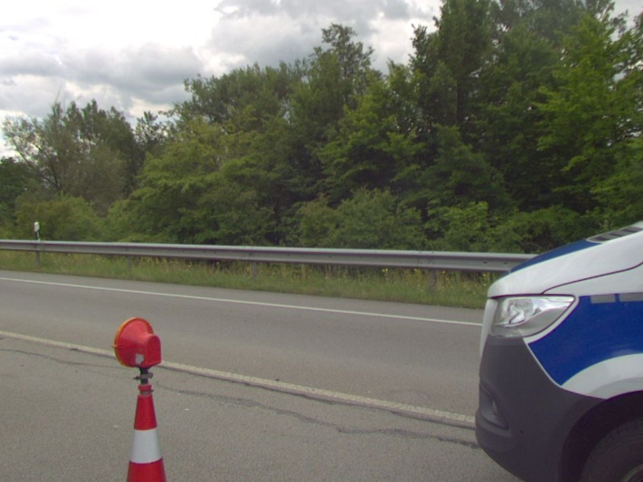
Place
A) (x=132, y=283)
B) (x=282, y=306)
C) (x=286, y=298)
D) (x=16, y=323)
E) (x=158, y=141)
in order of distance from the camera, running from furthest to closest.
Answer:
(x=158, y=141) > (x=132, y=283) > (x=286, y=298) > (x=282, y=306) > (x=16, y=323)

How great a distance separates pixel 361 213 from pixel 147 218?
33.7ft

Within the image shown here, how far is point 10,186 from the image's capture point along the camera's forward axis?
4966 cm

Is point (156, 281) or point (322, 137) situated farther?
point (322, 137)

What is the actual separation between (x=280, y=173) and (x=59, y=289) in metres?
9.56

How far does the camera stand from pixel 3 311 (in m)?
10.6

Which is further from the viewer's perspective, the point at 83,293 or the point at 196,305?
the point at 83,293

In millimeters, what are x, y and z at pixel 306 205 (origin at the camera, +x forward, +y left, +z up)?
(20005, 467, 1037)

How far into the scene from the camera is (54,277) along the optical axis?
16152 mm

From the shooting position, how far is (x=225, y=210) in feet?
65.5

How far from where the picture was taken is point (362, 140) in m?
19.0

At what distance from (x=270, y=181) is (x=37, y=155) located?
34.7 meters

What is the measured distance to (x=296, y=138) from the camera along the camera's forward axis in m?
21.8

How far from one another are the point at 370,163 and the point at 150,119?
64164mm

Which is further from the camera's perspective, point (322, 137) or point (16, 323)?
point (322, 137)

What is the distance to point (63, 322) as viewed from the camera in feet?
30.5

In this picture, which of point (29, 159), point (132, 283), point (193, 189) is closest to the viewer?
point (132, 283)

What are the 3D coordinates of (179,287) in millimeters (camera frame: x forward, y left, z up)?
(13564, 2916, -924)

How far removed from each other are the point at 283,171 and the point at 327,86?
3067mm

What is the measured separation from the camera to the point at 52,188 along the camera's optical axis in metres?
50.7

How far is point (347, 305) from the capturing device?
35.4 ft

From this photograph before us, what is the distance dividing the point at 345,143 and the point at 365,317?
1079 centimetres

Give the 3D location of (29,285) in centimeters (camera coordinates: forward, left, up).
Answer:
(1441, 644, -95)
